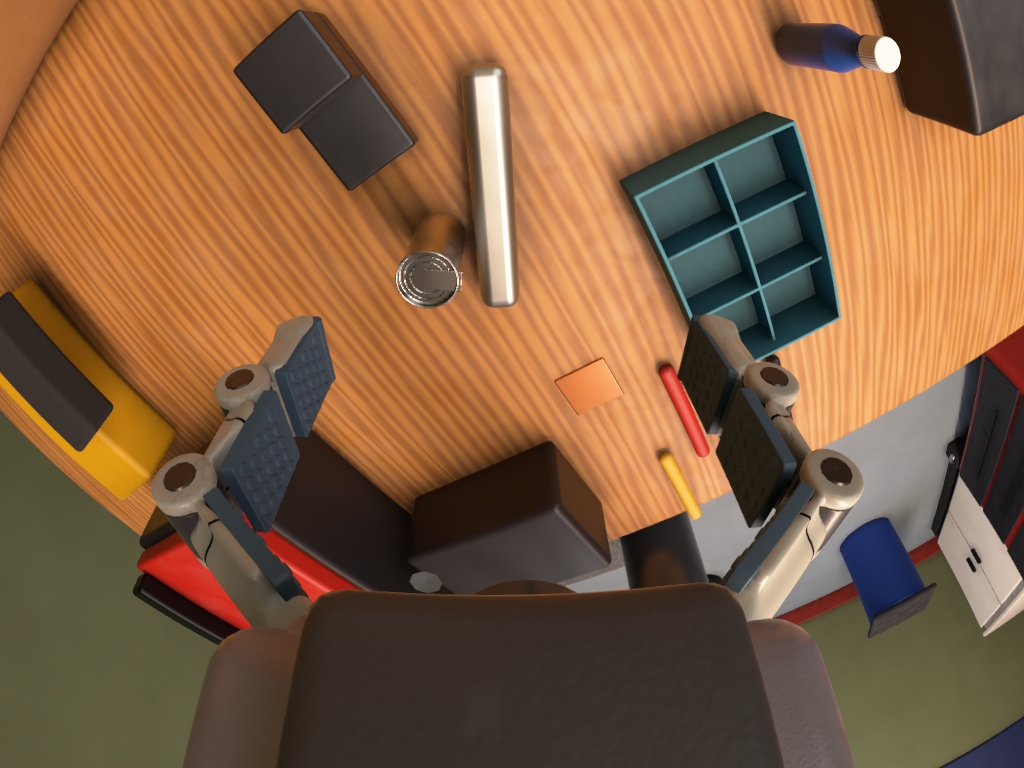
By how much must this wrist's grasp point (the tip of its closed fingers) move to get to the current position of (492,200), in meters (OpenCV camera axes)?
(-0.012, -0.111, 0.169)

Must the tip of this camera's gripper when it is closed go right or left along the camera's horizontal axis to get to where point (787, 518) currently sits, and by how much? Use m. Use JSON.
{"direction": "right", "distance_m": 0.051}

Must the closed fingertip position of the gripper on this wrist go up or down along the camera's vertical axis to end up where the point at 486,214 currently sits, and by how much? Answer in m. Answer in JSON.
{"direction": "up", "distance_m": 0.103}

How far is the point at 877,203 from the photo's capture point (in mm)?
326

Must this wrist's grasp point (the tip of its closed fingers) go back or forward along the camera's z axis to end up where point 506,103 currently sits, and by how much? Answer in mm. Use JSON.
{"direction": "forward", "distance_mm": 132}

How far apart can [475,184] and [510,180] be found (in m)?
0.023

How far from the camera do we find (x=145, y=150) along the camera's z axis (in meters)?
0.285

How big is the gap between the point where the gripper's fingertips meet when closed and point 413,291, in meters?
0.177

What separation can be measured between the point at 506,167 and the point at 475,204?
3.4 cm

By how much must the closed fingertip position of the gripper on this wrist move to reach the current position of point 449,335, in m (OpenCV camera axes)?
(-0.052, -0.030, 0.269)

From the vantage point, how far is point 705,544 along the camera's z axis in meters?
2.006

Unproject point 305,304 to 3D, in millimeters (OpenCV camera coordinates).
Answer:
(-176, -68, 385)

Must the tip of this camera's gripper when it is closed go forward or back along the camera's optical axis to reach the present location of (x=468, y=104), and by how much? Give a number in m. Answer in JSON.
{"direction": "forward", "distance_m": 0.130}

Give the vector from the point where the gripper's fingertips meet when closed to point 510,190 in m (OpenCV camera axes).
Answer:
(0.000, -0.118, 0.168)

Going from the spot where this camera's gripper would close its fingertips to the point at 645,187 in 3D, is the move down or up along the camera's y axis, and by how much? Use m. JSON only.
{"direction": "up", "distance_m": 0.118}

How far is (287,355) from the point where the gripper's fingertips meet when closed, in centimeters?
6.1

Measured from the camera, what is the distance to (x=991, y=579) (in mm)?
1444

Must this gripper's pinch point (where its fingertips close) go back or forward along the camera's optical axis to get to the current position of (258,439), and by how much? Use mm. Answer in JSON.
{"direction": "back", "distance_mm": 46}

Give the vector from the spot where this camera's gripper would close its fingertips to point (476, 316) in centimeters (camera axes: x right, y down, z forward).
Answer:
(-2.8, -4.4, 25.8)

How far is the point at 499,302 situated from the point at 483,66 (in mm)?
170
